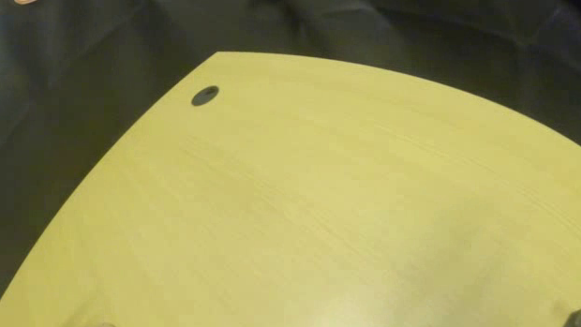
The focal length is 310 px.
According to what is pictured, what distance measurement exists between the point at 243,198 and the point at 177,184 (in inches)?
4.53

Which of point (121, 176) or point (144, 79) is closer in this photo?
point (121, 176)

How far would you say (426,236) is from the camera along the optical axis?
22.0 centimetres

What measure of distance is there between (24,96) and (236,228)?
53.3 centimetres

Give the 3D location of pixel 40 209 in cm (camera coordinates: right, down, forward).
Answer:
(-54.8, 7.2, 52.1)

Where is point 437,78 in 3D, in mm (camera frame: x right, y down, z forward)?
(342, -250, 639)

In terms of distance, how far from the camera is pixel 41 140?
49.0cm

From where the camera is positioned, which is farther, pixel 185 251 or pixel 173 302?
pixel 185 251

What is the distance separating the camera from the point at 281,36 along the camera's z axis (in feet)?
2.67

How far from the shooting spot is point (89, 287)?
309 millimetres

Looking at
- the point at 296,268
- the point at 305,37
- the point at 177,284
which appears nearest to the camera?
the point at 296,268

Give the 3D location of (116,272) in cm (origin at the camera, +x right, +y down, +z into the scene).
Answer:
(-21.0, 14.1, 30.9)

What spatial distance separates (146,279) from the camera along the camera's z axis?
0.28 metres

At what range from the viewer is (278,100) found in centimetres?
42.7

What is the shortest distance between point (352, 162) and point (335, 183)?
0.03 m

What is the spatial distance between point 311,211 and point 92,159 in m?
0.55

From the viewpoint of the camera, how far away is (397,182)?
26.5 cm

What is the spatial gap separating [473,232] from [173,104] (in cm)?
55.2

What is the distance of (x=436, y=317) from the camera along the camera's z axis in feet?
0.57

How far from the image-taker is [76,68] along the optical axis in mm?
497

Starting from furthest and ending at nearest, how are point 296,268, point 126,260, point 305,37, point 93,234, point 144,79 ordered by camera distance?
point 305,37 > point 144,79 > point 93,234 > point 126,260 > point 296,268

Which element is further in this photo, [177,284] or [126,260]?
[126,260]

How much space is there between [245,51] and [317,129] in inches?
20.48
